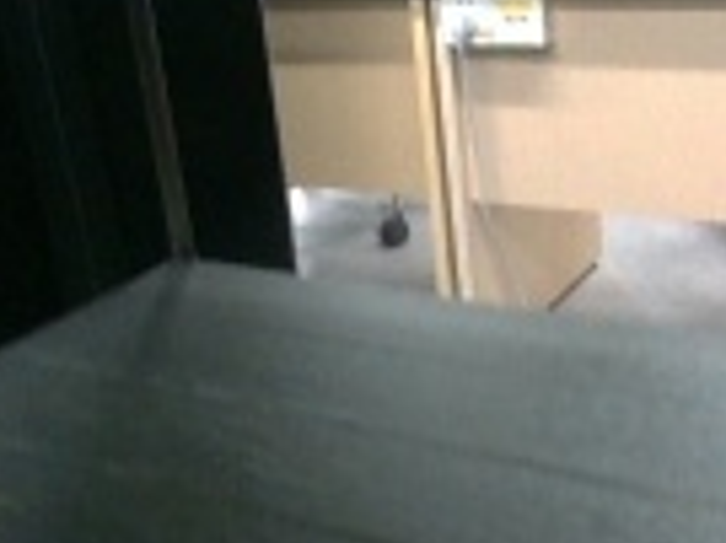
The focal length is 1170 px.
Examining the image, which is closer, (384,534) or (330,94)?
(384,534)

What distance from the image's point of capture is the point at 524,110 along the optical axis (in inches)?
65.85

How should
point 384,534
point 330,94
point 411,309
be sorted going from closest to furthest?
point 384,534 < point 411,309 < point 330,94

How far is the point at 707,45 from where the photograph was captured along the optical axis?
1498mm

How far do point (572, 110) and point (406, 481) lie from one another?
1.414 meters

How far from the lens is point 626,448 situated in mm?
277

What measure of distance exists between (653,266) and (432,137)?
2.026 ft

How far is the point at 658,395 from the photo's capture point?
0.298 metres

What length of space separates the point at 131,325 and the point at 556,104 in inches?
52.64

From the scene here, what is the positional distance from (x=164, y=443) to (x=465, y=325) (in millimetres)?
97

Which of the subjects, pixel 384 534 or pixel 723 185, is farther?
pixel 723 185

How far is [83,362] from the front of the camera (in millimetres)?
355

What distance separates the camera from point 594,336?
334 mm

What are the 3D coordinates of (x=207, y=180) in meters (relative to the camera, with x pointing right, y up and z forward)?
(-0.196, 0.116, 1.500)

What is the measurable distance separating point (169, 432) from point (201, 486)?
1.19 inches

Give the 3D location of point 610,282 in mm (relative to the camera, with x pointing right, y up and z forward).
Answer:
(446, -19, 2088)

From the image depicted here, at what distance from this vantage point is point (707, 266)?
6.933ft

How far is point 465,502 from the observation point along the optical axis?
0.867 feet

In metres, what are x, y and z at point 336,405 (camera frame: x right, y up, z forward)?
(-0.007, -0.036, 0.314)

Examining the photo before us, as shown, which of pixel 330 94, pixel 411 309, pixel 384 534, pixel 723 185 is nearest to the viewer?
pixel 384 534

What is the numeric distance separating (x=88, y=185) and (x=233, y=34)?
0.268m

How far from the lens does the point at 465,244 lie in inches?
70.15
